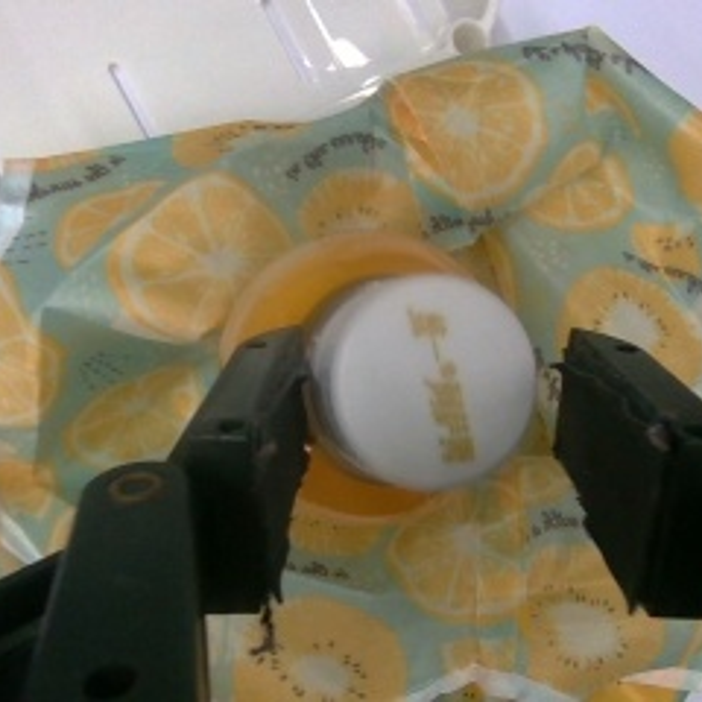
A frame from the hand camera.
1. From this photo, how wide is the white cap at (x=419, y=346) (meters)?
0.034 meters
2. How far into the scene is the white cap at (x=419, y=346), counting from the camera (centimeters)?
9.5 centimeters
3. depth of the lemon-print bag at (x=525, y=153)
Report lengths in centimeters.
19.8 centimeters
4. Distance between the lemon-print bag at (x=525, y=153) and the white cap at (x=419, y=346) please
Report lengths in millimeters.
127 millimeters
